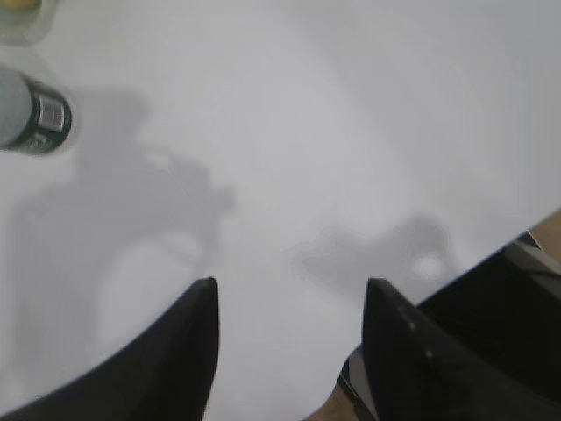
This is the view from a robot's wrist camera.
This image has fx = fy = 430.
### Camera distance of the spot at x=316, y=38? Reply in plain English.
Roughly 36.3 cm.

### Could you work out the distance between the spot at x=37, y=220 and the spot at x=475, y=249? Reply in plain English.
It's about 36.9 cm.

### For this image, determine the depth of the spot at x=475, y=249. Reply in plain English.
Roughly 36.2 cm.

### How far does the spot at x=436, y=136 lie from the point of view of this shot? Reply in plain English.
Approximately 36.2 cm.

### So how far is the spot at x=177, y=128 from the spot at x=513, y=14? Reply in plain English.
Somewhere around 29.5 cm.

